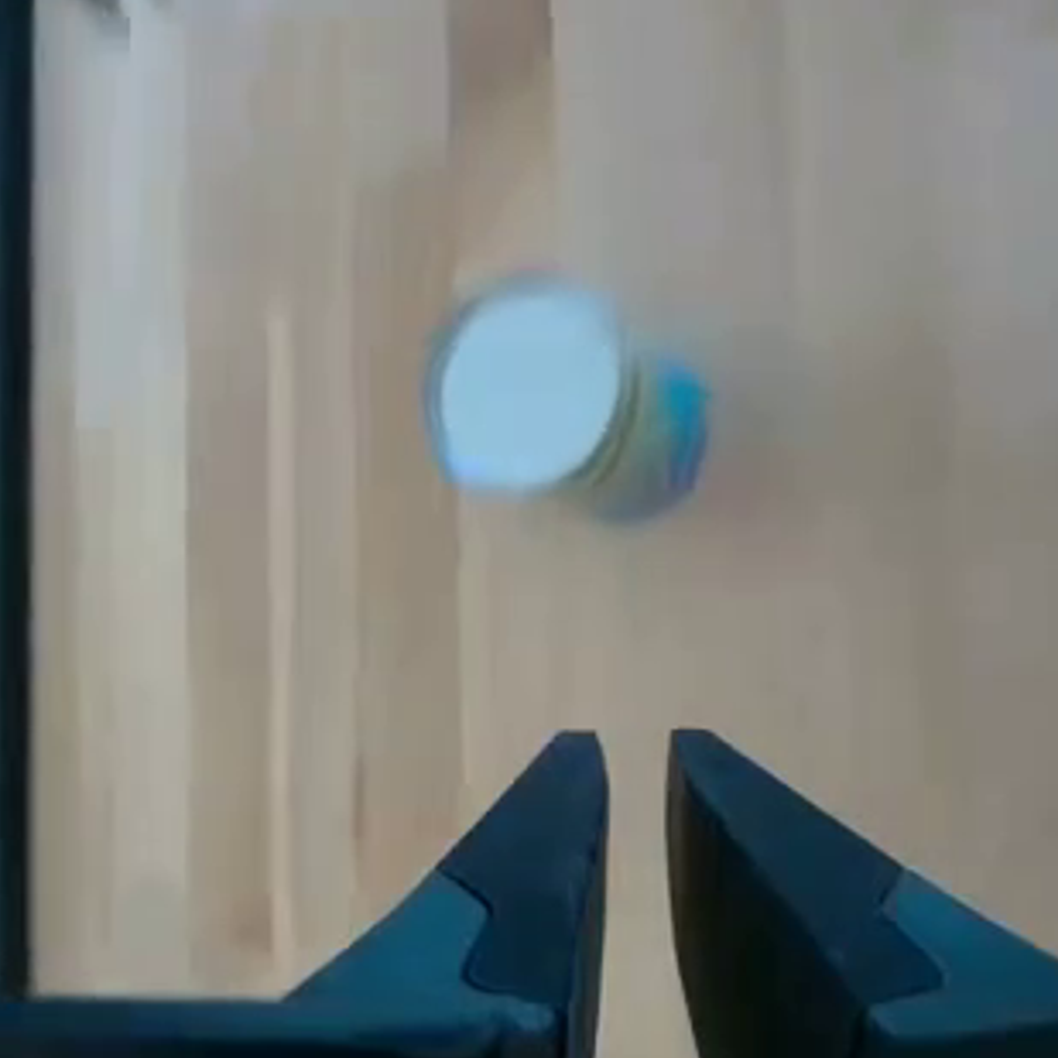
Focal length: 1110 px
How much is the width of the white-topped can?
(A) 6.2 cm (B) 4.1 cm
-> (A) 6.2 cm
For this image, determine the depth of the white-topped can.
(A) 33.3 cm (B) 55.1 cm (C) 12.2 cm (D) 20.2 cm
-> (A) 33.3 cm
